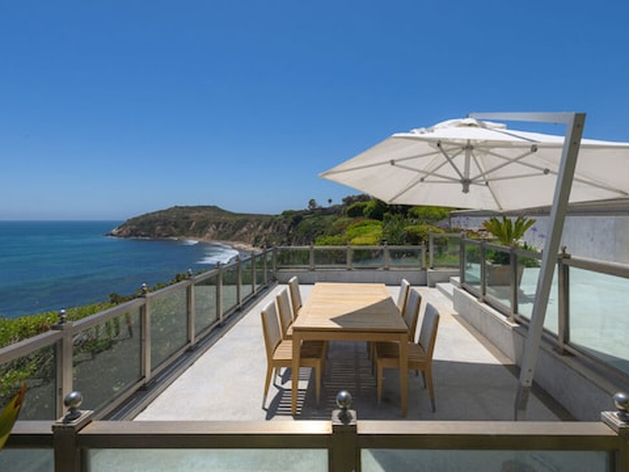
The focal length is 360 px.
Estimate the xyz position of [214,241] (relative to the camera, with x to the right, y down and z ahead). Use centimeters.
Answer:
(-2165, 132, 8201)

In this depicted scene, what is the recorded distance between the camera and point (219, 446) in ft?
3.82

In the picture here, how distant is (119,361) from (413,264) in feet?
26.1

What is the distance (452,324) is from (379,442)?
526 cm

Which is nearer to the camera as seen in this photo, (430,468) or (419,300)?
(430,468)

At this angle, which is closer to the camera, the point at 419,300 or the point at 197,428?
the point at 197,428

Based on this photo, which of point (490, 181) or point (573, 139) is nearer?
point (573, 139)

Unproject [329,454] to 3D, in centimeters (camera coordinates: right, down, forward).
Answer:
(5, 68, 112)

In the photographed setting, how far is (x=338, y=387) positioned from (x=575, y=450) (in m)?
2.78

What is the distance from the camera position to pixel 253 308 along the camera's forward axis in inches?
279

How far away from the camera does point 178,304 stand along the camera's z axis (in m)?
4.34

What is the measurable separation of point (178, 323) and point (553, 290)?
408cm

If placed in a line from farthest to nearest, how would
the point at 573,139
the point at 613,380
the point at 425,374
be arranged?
the point at 425,374
the point at 613,380
the point at 573,139

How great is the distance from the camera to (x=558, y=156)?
11.5 ft

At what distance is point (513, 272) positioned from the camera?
432cm

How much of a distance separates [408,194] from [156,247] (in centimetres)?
7584

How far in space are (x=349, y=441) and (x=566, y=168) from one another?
197 cm

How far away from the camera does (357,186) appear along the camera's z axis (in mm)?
4773

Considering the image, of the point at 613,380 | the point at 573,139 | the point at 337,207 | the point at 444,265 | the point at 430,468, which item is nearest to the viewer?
the point at 430,468

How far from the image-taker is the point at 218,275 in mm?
5533

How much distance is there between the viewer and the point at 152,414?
129 inches

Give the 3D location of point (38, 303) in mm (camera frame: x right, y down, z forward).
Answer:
(-21690, 5359, 30743)

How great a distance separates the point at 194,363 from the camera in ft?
14.5
